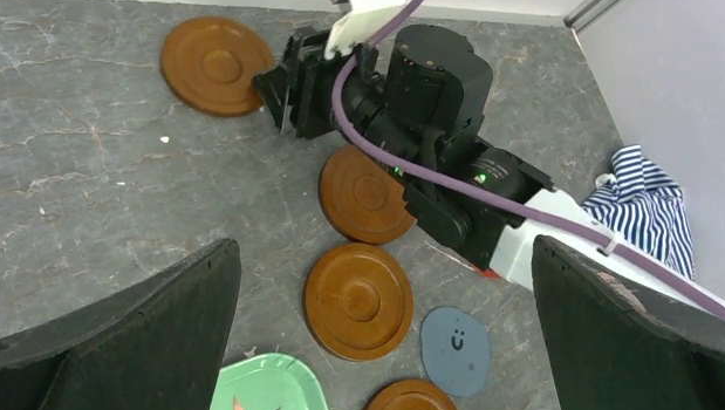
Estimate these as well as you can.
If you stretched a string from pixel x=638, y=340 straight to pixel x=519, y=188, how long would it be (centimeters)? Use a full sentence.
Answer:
The distance separating pixel x=638, y=340 and pixel x=519, y=188 is roughly 27.9 cm.
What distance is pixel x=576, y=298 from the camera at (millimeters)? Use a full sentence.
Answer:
In this image, the depth of pixel x=576, y=298 is roughly 111 mm.
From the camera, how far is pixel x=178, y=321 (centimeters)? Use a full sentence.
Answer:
In camera coordinates, pixel x=178, y=321 has a depth of 10.7 cm.
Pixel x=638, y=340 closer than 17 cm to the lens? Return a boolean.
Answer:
True
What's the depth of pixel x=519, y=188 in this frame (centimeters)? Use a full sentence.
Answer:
The range from the camera to pixel x=519, y=188 is 35.3 cm.
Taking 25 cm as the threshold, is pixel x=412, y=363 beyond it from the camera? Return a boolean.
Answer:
True
